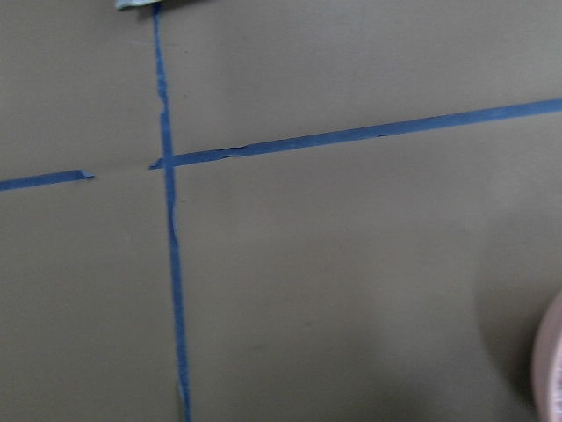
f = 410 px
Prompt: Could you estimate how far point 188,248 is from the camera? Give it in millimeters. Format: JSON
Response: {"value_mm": 365}

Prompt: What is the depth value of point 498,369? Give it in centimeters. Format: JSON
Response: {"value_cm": 31.8}

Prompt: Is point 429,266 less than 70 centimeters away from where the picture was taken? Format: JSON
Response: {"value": true}

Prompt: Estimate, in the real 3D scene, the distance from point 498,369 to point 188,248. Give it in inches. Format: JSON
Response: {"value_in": 10.8}

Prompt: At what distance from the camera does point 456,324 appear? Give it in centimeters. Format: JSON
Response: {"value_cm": 32.6}

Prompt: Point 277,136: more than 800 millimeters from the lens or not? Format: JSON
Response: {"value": false}

